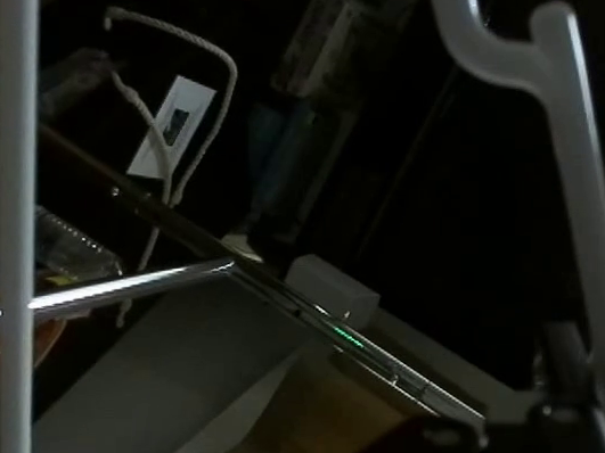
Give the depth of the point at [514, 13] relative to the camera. 2.0 metres.
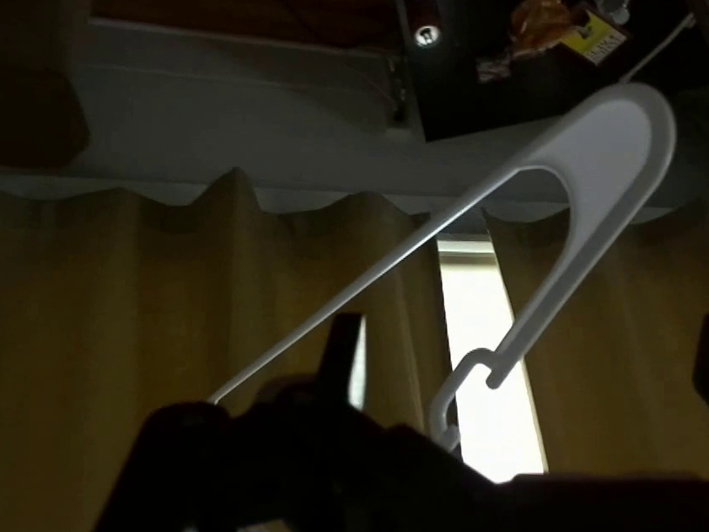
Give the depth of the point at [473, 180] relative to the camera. 1.7 metres.
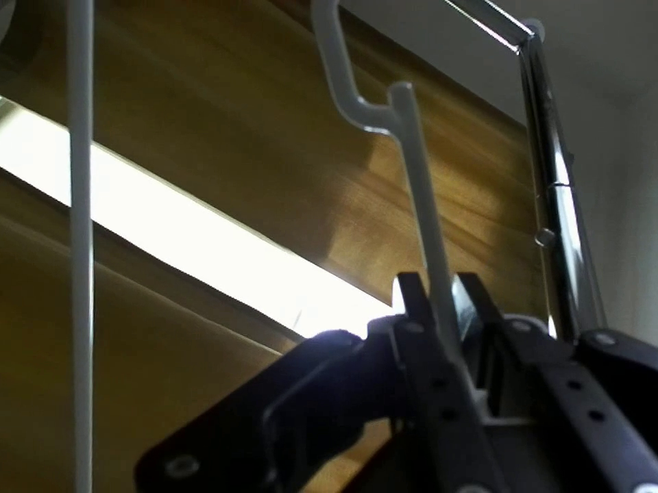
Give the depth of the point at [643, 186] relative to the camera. 2.0 metres.
